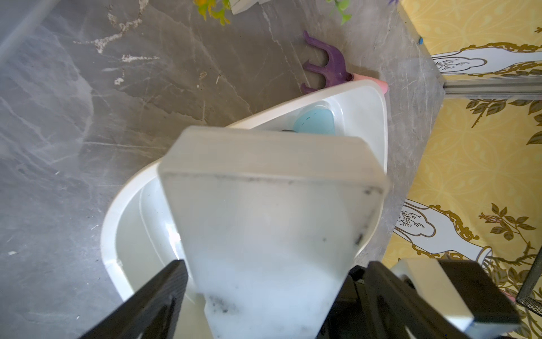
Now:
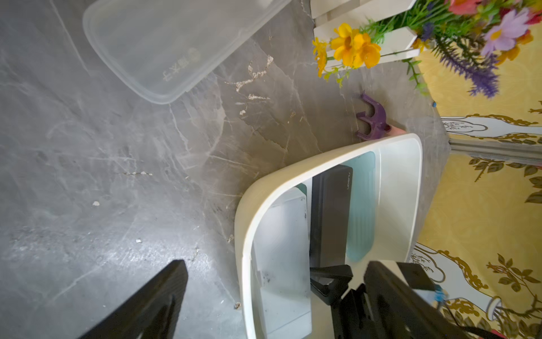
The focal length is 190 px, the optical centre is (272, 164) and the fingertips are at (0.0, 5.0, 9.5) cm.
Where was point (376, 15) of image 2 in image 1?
out of view
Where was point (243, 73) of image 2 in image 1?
[102, 26]
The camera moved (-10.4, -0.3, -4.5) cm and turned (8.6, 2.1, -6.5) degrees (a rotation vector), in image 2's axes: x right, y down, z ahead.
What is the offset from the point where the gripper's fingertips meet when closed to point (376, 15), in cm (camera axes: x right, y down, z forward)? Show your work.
Match in image 1: out of view, so can't triangulate
Depth ≈ 18.8 cm
Right of the camera ≈ 10.3 cm
Down from the camera ≈ -13.9 cm
From the fingertips = (right, down, depth) − fingertips = (10.3, -13.9, 18.8) − (0.0, 5.0, 9.5) = (10.3, -18.9, 9.3) cm
Is that point where the fingertips would close? no
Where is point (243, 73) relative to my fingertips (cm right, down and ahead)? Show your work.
Match in image 1: (102, 26)
Lens distortion: small
With the camera's turn undone = (102, 26) rotated by (-8.6, -2.1, 6.5) degrees = (121, 45)
Shift in x = 121 − 243 = -122 px
Pixels from centre = 121 − 272 = -151 px
Depth = (focal length × move right − pixels from centre × move ahead) ÷ shift = (190 × (-10.4) − (-151) × (-4.5)) ÷ (-122) = (-1976 − 679.5) ÷ (-122) = -2655.5 ÷ (-122) = 21.8 cm
Right of the camera ≈ -3.3 cm
Down from the camera ≈ -9.7 cm
From the fingertips = (right, down, depth) − fingertips = (-3.3, -9.7, 21.8) − (0.0, 5.0, 9.5) = (-3.3, -14.7, 12.3) cm
Is that point where the fingertips would close? no
